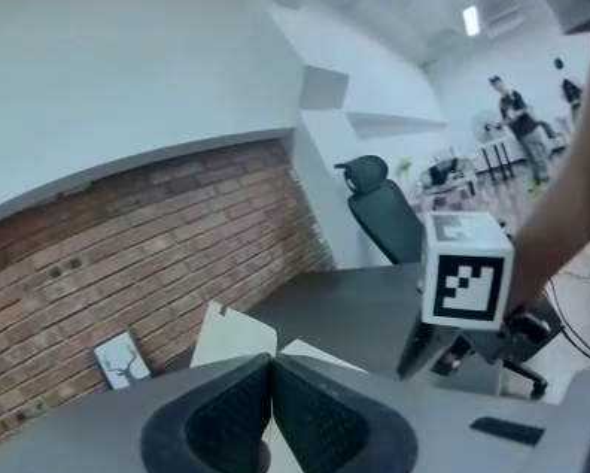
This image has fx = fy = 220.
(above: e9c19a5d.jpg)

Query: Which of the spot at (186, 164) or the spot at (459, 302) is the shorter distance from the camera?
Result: The spot at (459, 302)
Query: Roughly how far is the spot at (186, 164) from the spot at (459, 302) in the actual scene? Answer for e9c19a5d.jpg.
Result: Roughly 924 mm
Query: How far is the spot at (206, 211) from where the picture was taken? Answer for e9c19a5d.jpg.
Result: Roughly 831 mm
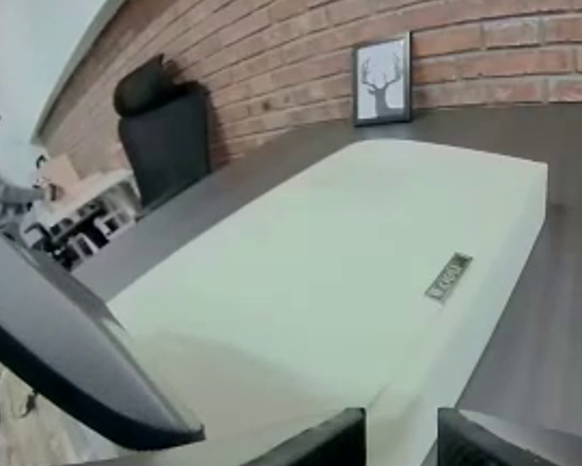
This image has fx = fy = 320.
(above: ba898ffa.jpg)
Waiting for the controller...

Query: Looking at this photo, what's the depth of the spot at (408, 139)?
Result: Roughly 552 mm
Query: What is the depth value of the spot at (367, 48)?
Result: Roughly 693 mm
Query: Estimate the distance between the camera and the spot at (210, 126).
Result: Roughly 1286 mm
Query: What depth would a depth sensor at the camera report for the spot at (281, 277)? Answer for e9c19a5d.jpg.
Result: Roughly 995 mm
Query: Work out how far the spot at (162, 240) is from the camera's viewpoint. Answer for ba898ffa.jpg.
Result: Roughly 558 mm
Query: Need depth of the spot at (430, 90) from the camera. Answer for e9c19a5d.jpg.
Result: Roughly 3763 mm
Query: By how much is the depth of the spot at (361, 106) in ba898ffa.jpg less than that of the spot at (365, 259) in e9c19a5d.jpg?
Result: 395 mm
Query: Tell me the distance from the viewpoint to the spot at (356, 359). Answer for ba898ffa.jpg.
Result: Roughly 127 mm
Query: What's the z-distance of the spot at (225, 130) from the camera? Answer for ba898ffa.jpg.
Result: Roughly 1235 mm
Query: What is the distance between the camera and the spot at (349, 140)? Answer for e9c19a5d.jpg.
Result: Roughly 1215 mm
